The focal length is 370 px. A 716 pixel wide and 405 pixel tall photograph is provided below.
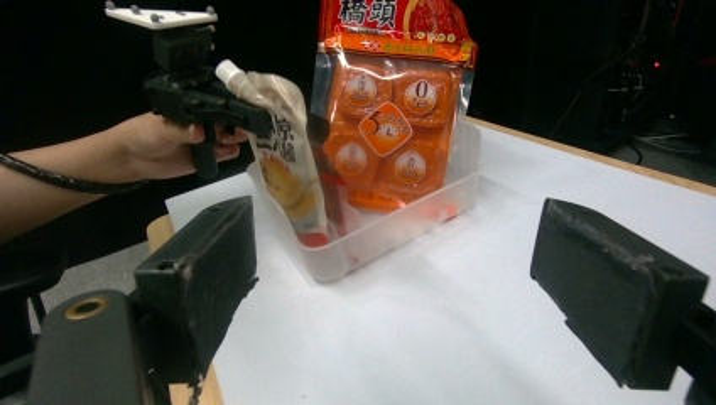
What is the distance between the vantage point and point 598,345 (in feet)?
0.23

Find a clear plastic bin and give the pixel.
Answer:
(397,232)

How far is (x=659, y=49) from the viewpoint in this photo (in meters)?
1.64

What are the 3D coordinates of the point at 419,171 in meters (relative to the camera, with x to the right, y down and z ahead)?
(0.071, -0.035, 0.419)

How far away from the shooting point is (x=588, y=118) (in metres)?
1.48

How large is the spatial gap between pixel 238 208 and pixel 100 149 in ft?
1.25

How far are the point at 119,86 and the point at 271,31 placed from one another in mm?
471

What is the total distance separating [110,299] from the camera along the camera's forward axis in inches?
2.14

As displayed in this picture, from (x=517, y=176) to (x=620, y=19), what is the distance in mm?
1261

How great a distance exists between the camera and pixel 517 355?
10.50 inches

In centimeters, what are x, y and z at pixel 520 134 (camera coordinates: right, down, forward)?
(27.3, -11.3, 61.0)

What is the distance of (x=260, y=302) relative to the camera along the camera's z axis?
0.35m

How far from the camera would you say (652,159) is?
159.7cm

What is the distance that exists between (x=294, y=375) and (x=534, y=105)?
158.1 centimetres

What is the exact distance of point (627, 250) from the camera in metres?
0.06

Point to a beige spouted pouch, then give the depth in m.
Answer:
(287, 169), 0.305 m

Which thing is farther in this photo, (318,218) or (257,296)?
(257,296)

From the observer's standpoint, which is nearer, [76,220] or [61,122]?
[61,122]

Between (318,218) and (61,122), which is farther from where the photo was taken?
(61,122)
